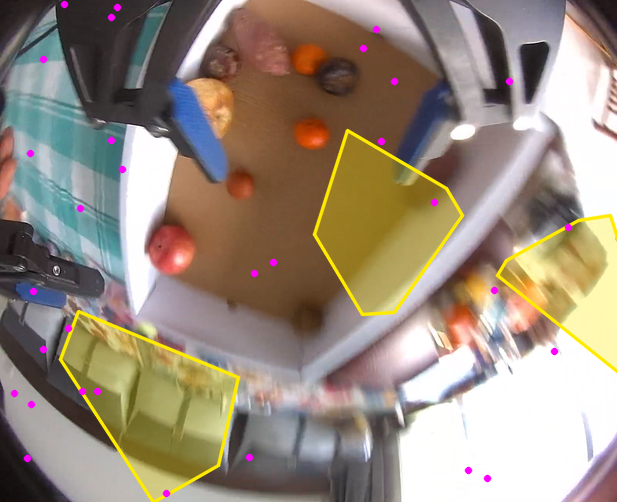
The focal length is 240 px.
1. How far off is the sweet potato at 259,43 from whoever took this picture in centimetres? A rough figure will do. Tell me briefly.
It's about 14 centimetres away.
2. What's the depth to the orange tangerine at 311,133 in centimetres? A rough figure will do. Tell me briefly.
Looks like 20 centimetres.
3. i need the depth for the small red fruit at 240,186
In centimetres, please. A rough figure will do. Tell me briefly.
Approximately 24 centimetres.
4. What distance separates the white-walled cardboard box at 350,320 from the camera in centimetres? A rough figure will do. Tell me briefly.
It's roughly 32 centimetres from the lens.
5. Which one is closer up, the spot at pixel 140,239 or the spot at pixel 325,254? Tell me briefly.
The spot at pixel 140,239 is in front.
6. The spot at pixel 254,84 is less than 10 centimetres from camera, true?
Nope.
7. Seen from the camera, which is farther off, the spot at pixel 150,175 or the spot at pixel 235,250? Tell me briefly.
That would be the spot at pixel 235,250.
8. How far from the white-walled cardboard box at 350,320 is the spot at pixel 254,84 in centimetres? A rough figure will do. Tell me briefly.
They're about 31 centimetres apart.
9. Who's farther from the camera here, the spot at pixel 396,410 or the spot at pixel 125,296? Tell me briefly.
The spot at pixel 396,410, by depth.
